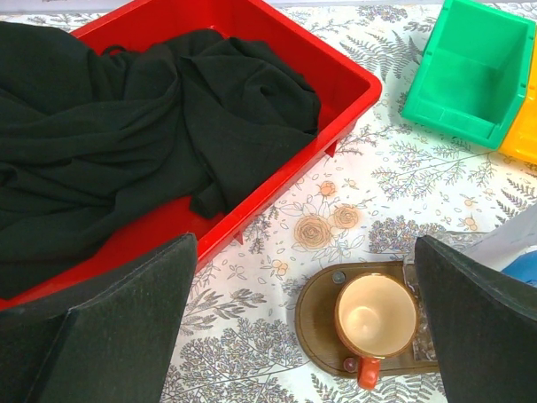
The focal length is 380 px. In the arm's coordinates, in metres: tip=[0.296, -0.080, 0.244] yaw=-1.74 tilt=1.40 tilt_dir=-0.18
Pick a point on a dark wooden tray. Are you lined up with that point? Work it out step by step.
Dark wooden tray: pixel (327, 351)
Spot straight below the gripper: (290, 341)
Gap right in the image ~ 0.032 m
Gap up in the image ~ -0.013 m
Image right, in the arm's axes = (cos(yaw), sin(yaw)) = (cos(-1.74), sin(-1.74)) = (-0.168, -0.986)
Image up, in the arm's axes = (-sin(yaw), cos(yaw)) = (0.986, -0.168)
Move = gap right * image right + gap up * image up = 0.032 * (-0.168, -0.986) + (-0.013) * (0.986, -0.168) = (-0.018, -0.029) m
Target = tip + move = (0.296, -0.080) + (-0.018, -0.029) = (0.278, -0.109) m
Distance to move = sqrt((-0.018)**2 + (-0.029)**2) = 0.034 m
Lined up (within 0.02 m)? 0.034 >= 0.02, so no
